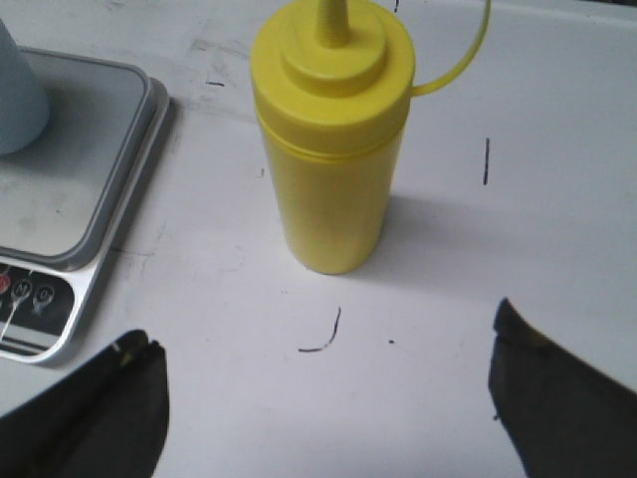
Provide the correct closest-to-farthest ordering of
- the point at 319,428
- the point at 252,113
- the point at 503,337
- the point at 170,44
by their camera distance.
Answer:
the point at 503,337 < the point at 319,428 < the point at 252,113 < the point at 170,44

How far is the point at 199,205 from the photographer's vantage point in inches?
13.36

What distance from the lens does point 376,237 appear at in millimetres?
302

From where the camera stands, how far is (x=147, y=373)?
10.5 centimetres

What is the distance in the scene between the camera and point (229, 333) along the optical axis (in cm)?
30.4

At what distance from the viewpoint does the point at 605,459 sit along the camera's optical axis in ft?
0.237

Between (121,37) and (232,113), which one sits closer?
(232,113)

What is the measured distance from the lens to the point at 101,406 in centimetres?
8.7

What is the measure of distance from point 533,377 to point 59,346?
270mm

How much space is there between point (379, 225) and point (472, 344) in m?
0.091

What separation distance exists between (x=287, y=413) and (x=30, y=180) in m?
0.213

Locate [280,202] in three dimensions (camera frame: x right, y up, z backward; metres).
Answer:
(-0.018, 0.013, -0.256)

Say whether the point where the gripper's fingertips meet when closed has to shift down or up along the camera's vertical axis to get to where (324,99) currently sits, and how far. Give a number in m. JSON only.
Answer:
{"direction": "up", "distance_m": 0.076}

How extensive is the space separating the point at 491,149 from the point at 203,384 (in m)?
0.249

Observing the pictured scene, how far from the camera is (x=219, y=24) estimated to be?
0.404m

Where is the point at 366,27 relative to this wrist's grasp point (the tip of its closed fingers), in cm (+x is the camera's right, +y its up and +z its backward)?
(1.5, 10.1, -5.4)

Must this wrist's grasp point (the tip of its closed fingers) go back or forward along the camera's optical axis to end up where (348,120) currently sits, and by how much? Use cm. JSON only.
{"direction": "forward", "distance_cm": 5.1}

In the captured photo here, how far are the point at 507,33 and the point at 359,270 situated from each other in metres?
0.231

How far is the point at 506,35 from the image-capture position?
0.391 meters

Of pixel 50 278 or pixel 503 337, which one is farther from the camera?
pixel 50 278

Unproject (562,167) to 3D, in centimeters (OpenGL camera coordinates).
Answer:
(17.2, 4.1, -34.3)

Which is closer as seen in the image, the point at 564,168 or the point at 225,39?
the point at 564,168

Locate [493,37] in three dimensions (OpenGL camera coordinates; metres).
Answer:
(0.140, 0.150, -0.390)

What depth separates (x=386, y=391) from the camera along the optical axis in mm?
288

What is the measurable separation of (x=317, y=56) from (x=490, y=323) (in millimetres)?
208

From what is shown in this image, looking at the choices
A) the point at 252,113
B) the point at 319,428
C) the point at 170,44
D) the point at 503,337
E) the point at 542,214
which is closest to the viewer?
the point at 503,337

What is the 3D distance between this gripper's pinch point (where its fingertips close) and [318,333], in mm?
189
